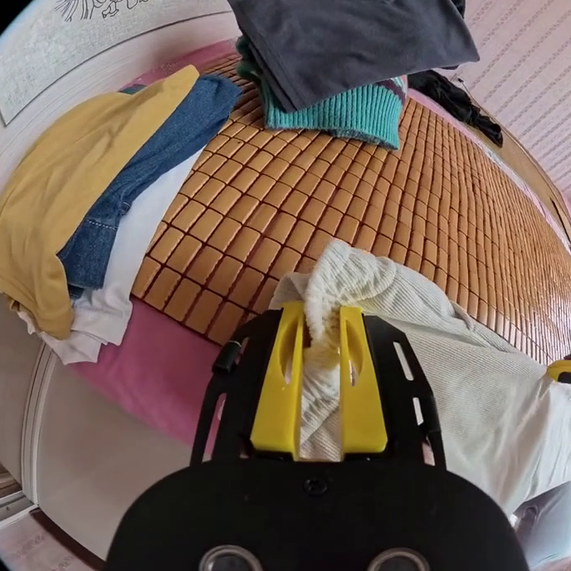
> Could you work out the distance between point 343,176 and point 448,218 in m? Roughly is fine.
0.21 metres
> Could you work out the distance between point 448,151 and point 158,159 in m? Roughly is fine.
0.64 metres
> Could you work out the distance between point 203,226 and point 363,181 in m? Roughly is fine.
0.24 metres
> What depth does the camera see point 203,226 at in m? Roughly is fine.
0.25 metres
> Where along the depth axis is point 448,151, counting from the camera in m? Roughly is fine.
0.45 metres
